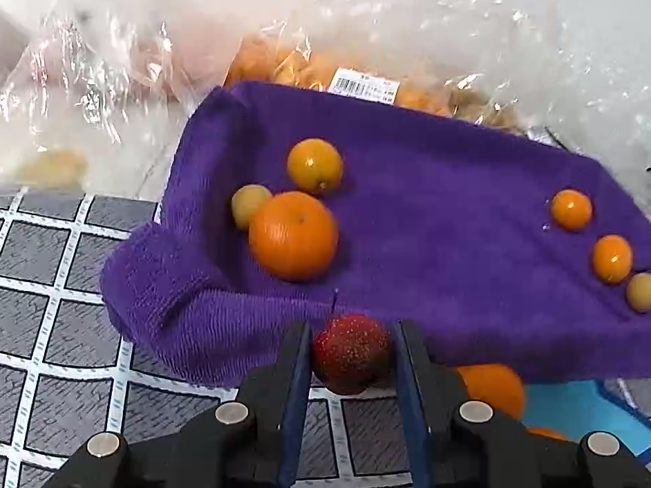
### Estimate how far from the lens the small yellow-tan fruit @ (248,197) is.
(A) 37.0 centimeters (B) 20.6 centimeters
B

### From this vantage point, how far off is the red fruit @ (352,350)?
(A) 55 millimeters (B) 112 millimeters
B

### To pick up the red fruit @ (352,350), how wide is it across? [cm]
2.3 centimeters

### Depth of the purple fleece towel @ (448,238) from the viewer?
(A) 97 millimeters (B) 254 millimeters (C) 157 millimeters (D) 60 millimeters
B

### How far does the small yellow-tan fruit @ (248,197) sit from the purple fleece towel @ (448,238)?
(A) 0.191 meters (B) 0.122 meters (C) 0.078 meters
B

